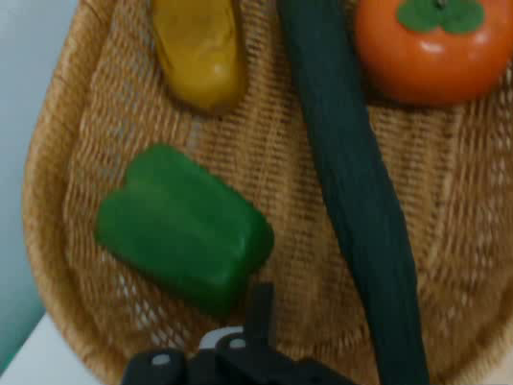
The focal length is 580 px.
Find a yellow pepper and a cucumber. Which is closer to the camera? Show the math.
Yellow pepper: pixel (199, 49), depth ≈ 31.9 cm
Cucumber: pixel (355, 173), depth ≈ 28.3 cm
Comparison: 28.3 < 31.9
Closer to the camera: cucumber
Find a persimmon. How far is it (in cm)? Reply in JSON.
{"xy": [436, 53], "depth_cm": 29.6}
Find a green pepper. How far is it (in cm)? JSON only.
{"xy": [183, 226], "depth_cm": 28.2}
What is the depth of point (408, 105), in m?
0.356
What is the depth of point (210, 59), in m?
0.318
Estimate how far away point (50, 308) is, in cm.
27.3
